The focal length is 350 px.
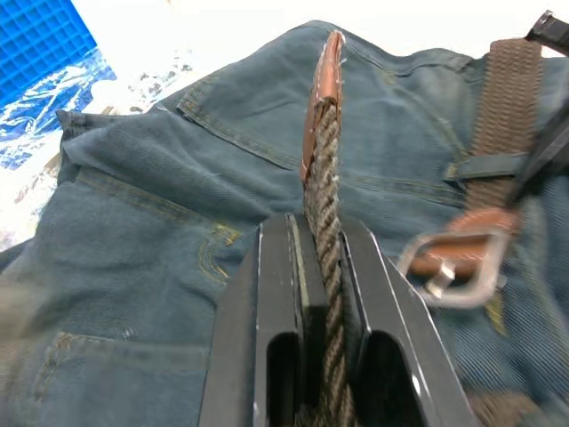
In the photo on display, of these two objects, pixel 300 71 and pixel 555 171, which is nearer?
pixel 555 171

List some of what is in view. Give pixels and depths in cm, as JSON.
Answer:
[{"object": "belt", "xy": [324, 170], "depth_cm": 7.6}]

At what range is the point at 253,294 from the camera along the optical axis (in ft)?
0.205

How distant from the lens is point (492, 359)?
0.139m

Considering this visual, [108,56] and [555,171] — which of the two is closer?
[555,171]

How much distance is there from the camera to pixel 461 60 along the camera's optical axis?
0.919 feet

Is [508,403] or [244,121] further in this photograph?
[244,121]

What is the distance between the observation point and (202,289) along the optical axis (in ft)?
0.651

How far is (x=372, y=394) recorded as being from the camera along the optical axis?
6.0 centimetres

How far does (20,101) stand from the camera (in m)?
0.331

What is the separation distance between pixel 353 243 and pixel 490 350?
4.41 inches

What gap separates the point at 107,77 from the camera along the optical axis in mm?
393

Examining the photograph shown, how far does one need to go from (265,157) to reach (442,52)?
0.181 metres

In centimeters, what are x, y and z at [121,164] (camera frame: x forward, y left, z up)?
(22.5, 10.5, 3.2)

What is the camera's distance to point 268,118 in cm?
26.9

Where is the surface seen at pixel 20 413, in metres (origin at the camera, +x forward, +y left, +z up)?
(0.177, 0.134, -0.102)

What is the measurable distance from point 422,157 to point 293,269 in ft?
0.642

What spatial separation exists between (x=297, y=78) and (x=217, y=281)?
181 mm
